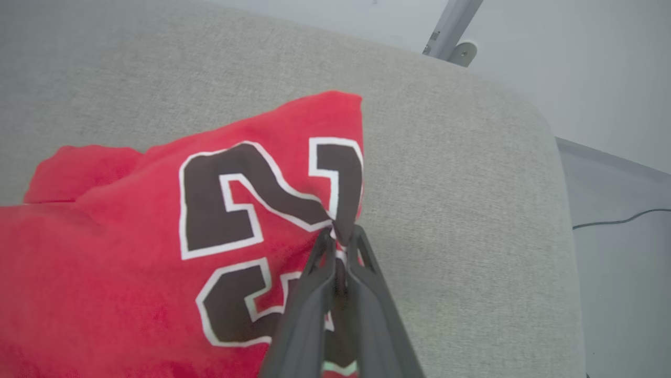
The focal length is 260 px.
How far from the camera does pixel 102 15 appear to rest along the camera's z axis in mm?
247

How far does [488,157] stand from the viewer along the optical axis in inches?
10.95

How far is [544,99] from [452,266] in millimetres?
656

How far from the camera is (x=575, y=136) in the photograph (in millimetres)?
738

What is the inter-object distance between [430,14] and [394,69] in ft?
0.718

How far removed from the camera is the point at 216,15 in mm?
275

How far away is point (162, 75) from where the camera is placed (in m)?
0.227

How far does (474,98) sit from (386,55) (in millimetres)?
121

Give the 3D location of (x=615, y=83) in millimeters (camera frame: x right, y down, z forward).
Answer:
(643, -240, 558)

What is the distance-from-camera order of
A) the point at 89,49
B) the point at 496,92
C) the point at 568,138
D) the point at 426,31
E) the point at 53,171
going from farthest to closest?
the point at 568,138
the point at 426,31
the point at 496,92
the point at 89,49
the point at 53,171

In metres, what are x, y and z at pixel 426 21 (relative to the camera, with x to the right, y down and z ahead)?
(0.157, -0.285, 0.435)

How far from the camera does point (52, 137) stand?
187 mm

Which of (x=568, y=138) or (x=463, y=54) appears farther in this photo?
(x=568, y=138)

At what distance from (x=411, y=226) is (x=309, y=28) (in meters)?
0.249

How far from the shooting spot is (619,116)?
64.3 cm

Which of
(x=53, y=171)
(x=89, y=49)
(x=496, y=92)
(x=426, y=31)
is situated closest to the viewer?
(x=53, y=171)

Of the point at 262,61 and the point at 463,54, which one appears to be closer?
the point at 262,61

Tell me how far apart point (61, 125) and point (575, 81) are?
2.858 feet

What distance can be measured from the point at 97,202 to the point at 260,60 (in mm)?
187

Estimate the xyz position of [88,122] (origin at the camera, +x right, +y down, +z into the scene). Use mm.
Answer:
(-193, -52, 197)

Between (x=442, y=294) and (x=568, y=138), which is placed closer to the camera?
(x=442, y=294)

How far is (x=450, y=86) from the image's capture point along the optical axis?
0.312 m

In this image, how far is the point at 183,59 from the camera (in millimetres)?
240
